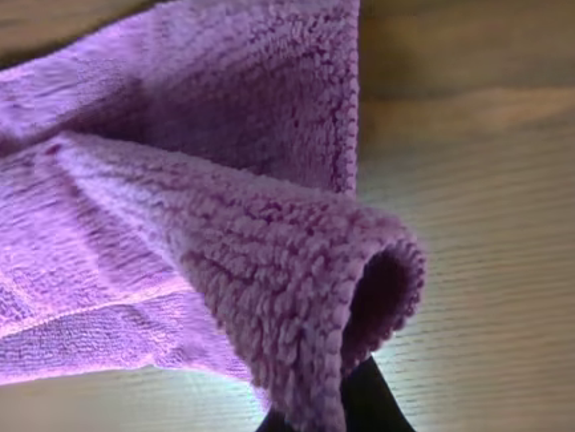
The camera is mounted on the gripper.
Q1. Say the depth of point x=333, y=87.
(A) 3.3 cm (B) 14.0 cm (C) 6.8 cm
A1. B

Q2. Check: point x=494, y=193 nearer than 7 cm to camera?
(A) No (B) Yes
A2. A

Q3. Checking: how far is point x=371, y=7 from my camera right now?
(A) 29.6 cm (B) 43.0 cm (C) 20.3 cm (D) 14.0 cm
A3. D

Q4. Estimate how far from the lens point x=310, y=396 is.
(A) 4.6 cm (B) 9.6 cm (C) 3.2 cm (D) 6.7 cm
A4. D

Q5. Need to know how much deeper point x=85, y=306 is than point x=488, y=164.
(A) 4.6 cm (B) 3.2 cm
A5. B

Q6. Q: distance between point x=371, y=7 and point x=494, y=193?
(A) 19.2 cm (B) 8.3 cm (C) 12.6 cm
A6. B

